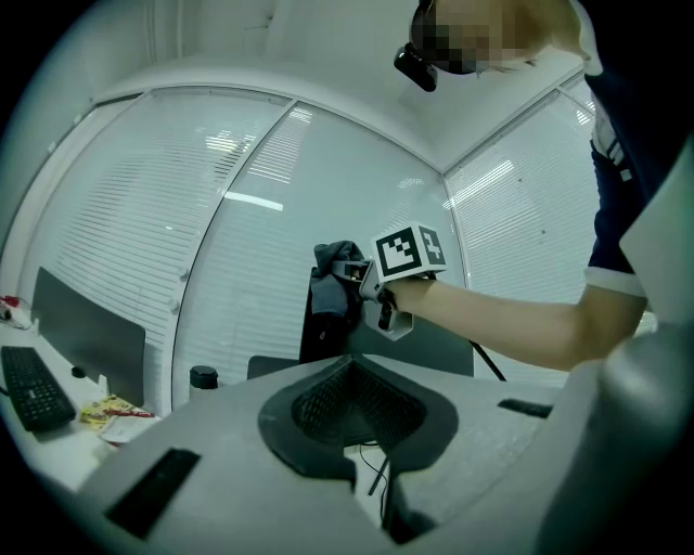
**how far is it the spot at pixel <362, 321> to the cloth at <329, 281>
Spell it out.**
twelve centimetres

**How far off is the cloth at <329, 281> from whoever took this picture? Spell it out.**
thirty-one centimetres

**What distance is the monitor at <435, 344> from the camera at? Spell it out.**
forty-three centimetres

